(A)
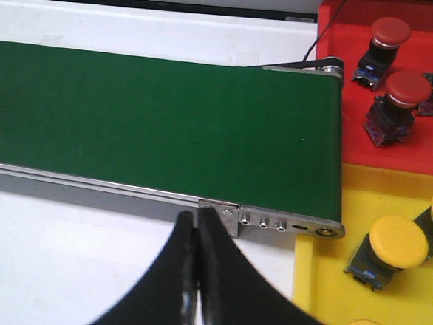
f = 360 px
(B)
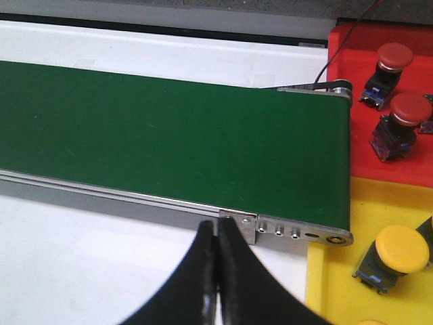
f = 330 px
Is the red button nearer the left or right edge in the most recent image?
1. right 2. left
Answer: 1. right
